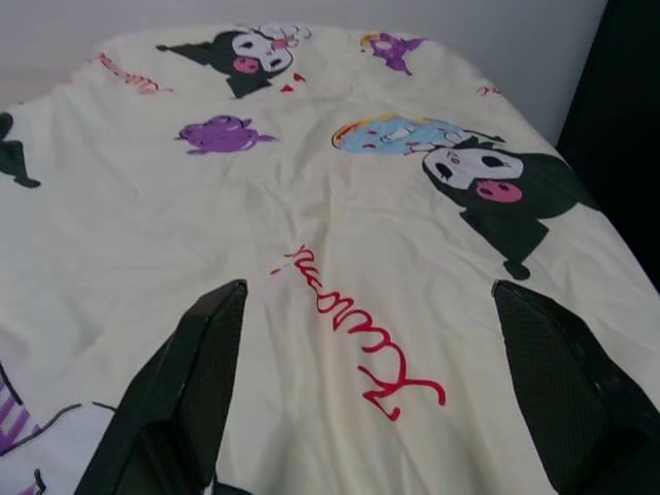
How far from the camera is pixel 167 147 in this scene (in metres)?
0.424

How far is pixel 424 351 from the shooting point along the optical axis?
0.762ft

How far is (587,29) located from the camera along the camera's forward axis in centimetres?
82.6

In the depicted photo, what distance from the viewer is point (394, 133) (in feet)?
1.534

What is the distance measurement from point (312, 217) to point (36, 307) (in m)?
0.188

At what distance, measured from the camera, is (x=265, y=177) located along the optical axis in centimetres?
38.0

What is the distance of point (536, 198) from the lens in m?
0.355

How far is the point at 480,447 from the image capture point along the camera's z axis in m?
0.195

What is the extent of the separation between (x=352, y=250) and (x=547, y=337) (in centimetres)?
21.5

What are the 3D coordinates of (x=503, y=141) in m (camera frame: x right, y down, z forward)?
(0.191, -0.111, 0.460)

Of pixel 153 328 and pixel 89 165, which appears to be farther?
pixel 89 165

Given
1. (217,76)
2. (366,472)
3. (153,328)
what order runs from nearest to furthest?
(366,472) < (153,328) < (217,76)

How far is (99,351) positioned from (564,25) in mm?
964

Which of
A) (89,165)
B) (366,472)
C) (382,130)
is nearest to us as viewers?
(366,472)

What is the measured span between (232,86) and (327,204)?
348 mm

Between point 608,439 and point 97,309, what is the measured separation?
24.8cm

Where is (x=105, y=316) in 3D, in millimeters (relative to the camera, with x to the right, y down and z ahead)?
(-126, 41, 237)

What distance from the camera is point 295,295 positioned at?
26.1 cm

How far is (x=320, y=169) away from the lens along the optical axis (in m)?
0.396

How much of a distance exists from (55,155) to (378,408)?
0.383m

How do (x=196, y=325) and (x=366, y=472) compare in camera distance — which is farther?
(x=366, y=472)

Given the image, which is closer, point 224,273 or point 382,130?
point 224,273

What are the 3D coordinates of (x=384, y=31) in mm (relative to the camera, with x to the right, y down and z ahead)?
(96, -372, 740)
